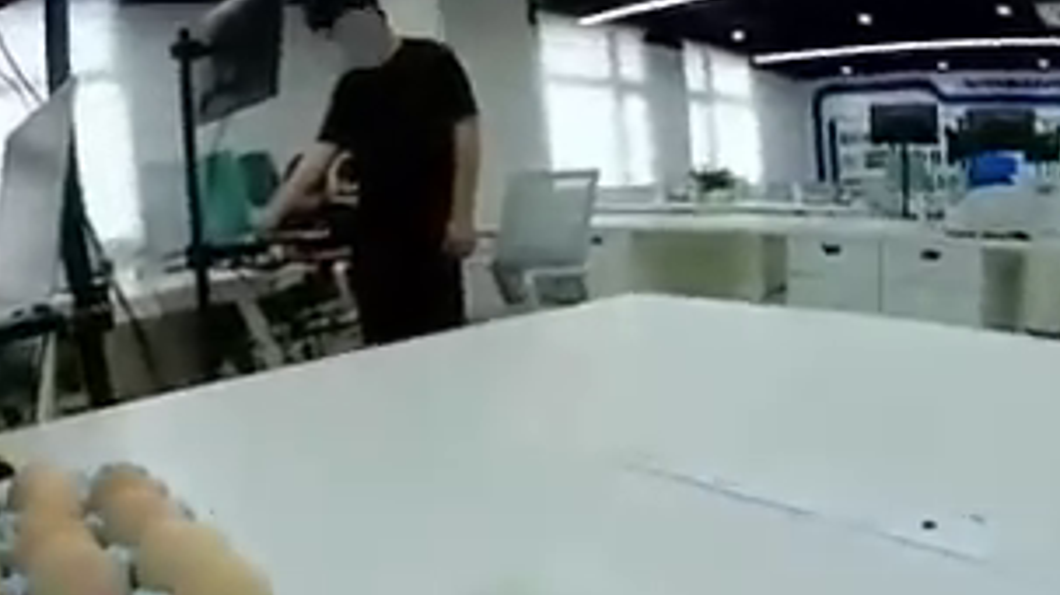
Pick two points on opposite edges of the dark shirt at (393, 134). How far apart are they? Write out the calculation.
Actual span ≈ 70.0 cm
Edge pixels: (363, 255), (418, 41)
Span in pixels = √((418 − 363)² + (255 − 41)²) = 221 px
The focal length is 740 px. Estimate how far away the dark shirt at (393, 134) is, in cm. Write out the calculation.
Depth = focal length × actual span ÷ span in pixels = 740 × 70.0 ÷ 221 = 234.4 cm
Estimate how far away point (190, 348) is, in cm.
219.9
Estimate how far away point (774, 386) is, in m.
0.610
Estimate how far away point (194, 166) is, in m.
1.883
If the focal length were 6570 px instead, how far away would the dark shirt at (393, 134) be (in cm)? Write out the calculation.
Depth = focal length × actual span ÷ span in pixels = 6570 × 70.0 ÷ 221 = 2081.0 cm
